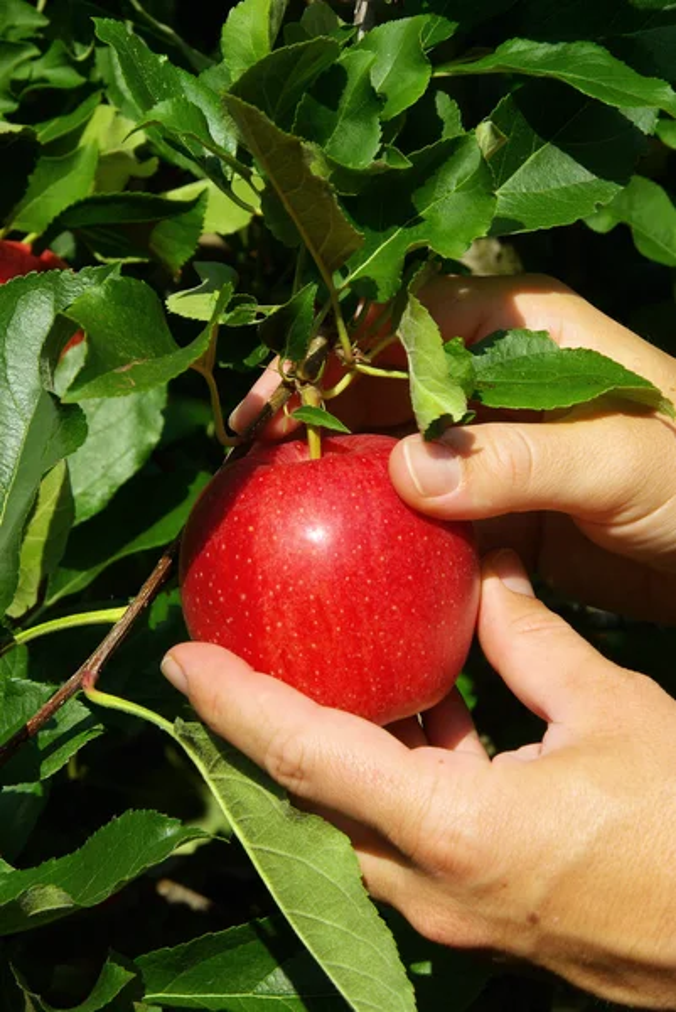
the red apple seen at x=332, y=577, width
[cm]
Answer:
7.6
Can you estimate how long the leaf stem seen at x=127, y=707 is? [cm]
Answer:
2.4
